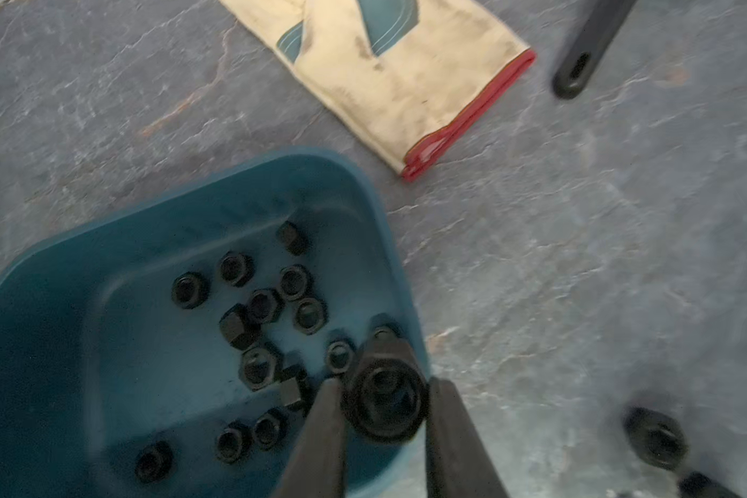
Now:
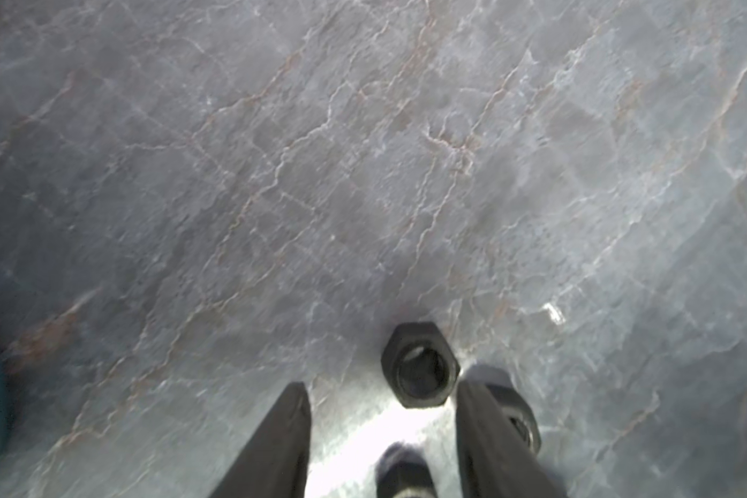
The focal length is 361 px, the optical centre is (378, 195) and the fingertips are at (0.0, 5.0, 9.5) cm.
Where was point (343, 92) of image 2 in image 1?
[613, 252]
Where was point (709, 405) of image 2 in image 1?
out of view
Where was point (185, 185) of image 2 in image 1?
[514, 282]
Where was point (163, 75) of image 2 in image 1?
[510, 222]
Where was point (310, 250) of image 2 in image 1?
[582, 341]
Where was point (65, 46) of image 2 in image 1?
[464, 198]
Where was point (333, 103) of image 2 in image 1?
[607, 257]
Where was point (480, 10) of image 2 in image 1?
[709, 221]
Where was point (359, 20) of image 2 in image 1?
[627, 213]
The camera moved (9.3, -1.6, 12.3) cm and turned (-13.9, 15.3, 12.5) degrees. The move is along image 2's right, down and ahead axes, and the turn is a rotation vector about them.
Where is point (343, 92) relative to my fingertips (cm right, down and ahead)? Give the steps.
In image 1: (613, 252)
Lens distortion: small
Corrected for the turn = (613, 252) rotated by (13.9, -15.3, -12.5) degrees = (492, 126)
Disparity in x = 492 − 343 = 149 px
Pixels from centre = 492 − 378 = 114 px
Depth = (focal length × move right − pixels from centre × move ahead) / disparity = (361 × 9.3 − 114 × 12.3) / 149 = (3357.3 − 1402.2) / 149 = 1955.1 / 149 = 13.1 cm
Right of the camera ≈ -1.3 cm
Down from the camera ≈ -3.5 cm
From the fingertips = (right, down, depth) − fingertips = (-1.3, -3.5, 13.1) − (0.0, 5.0, 9.5) = (-1.3, -8.5, 3.6) cm
Between the fingers? no
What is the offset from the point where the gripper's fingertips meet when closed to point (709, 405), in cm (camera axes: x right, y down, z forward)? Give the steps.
In image 1: out of view, so can't triangulate
Estimated depth ≈ 14.4 cm
Right of the camera ≈ 13.3 cm
Down from the camera ≈ 7.9 cm
From the fingertips = (right, down, depth) − fingertips = (13.3, 7.9, 14.4) − (0.0, 5.0, 9.5) = (13.3, 2.9, 4.9) cm
Between the fingers? no
